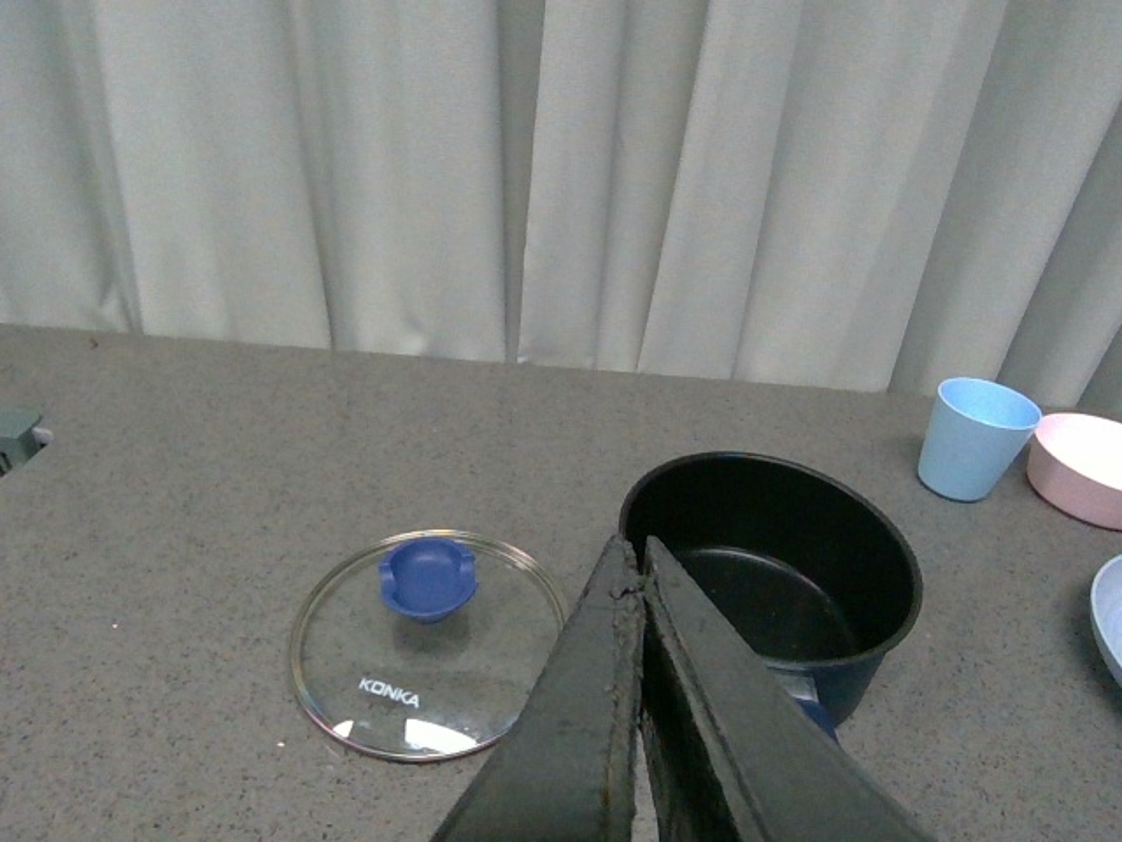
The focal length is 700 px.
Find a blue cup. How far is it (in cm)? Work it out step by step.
Pixel: (965, 469)
Endpoints: (962, 500), (995, 383)
Span in pixels = √((995 - 962)² + (500 - 383)²) = 122 px
Real span ≈ 10.4 cm
Depth = focal length × real span / span in pixels = 700 × 10.4 / 122 = 59.7 cm
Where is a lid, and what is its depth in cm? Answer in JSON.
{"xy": [398, 685], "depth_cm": 39.7}
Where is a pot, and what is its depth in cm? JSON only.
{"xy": [812, 574], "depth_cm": 47.6}
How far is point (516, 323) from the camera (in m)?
0.711
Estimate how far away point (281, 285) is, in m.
0.692
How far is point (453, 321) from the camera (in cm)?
70.2
